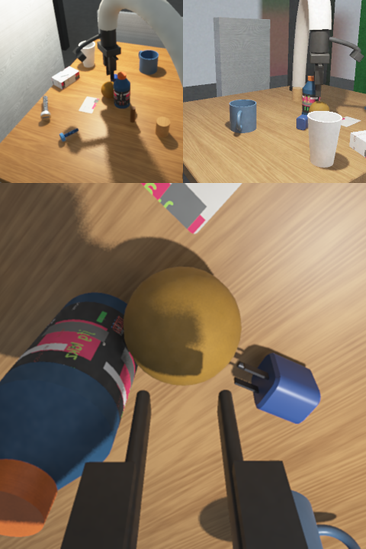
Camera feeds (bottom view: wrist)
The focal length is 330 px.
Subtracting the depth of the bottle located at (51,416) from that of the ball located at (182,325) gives 0.8 inches.
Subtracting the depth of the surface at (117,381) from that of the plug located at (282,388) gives 1.4 inches.
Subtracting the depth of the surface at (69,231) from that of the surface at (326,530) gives 4.8 inches.
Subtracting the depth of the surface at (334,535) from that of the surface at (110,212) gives -5.0 inches.
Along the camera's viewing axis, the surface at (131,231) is 7.7 inches out.
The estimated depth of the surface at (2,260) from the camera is 8.3 inches.
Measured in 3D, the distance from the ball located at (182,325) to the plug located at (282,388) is 3.3 inches.
